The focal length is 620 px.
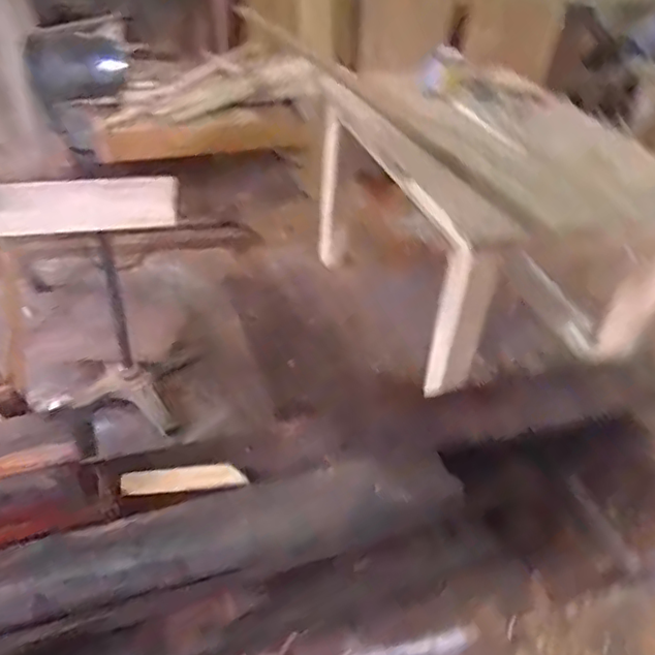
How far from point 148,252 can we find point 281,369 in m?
0.81

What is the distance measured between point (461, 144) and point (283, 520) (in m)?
1.32

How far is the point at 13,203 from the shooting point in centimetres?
121.5

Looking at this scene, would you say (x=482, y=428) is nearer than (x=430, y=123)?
Yes

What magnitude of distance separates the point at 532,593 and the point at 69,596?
107.3cm

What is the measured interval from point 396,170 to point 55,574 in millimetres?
1468

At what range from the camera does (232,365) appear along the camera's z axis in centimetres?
221.3

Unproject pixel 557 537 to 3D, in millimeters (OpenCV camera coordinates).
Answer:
(630, 576, 1703)

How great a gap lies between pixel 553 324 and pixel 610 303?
0.23m

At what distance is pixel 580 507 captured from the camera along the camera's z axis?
1.74m

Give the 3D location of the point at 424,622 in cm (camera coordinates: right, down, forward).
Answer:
(23.4, 71.5, 150.5)

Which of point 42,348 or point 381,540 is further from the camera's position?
point 42,348

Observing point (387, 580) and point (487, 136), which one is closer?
point (387, 580)

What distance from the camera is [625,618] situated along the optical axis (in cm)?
159.7

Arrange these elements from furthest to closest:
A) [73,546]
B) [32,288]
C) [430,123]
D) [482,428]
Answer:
[32,288] → [430,123] → [482,428] → [73,546]

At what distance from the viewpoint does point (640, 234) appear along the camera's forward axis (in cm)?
196.2

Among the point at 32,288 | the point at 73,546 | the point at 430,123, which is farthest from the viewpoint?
the point at 32,288

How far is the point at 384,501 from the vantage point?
1483mm

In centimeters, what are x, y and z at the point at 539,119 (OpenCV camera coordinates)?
(79.0, -77.5, 231.2)

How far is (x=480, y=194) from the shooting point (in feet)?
6.75

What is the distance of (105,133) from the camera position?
8.803 ft

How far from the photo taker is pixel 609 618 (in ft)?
5.24

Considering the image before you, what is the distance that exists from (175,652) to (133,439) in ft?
2.12
